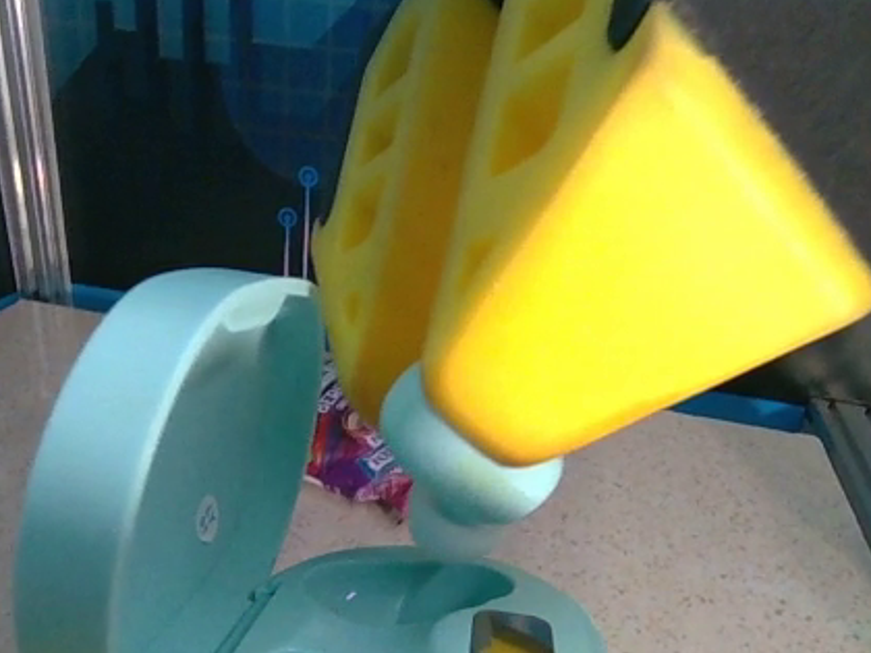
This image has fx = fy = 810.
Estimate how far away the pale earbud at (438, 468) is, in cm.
8.6
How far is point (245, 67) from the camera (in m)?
0.680
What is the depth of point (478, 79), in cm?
10.4
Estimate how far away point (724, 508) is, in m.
0.527
